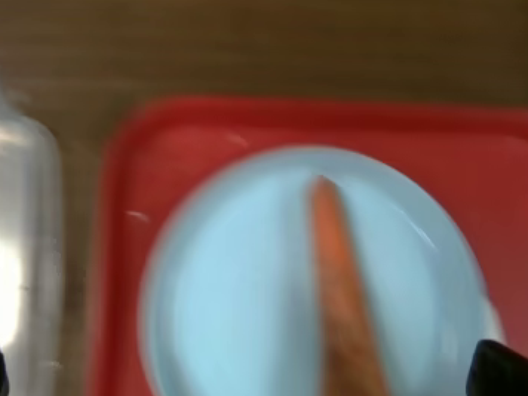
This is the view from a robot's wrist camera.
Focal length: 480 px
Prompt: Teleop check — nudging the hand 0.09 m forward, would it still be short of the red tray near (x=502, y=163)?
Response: Yep.

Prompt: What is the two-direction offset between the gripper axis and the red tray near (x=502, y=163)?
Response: Right: 0.165 m / down: 0.044 m.

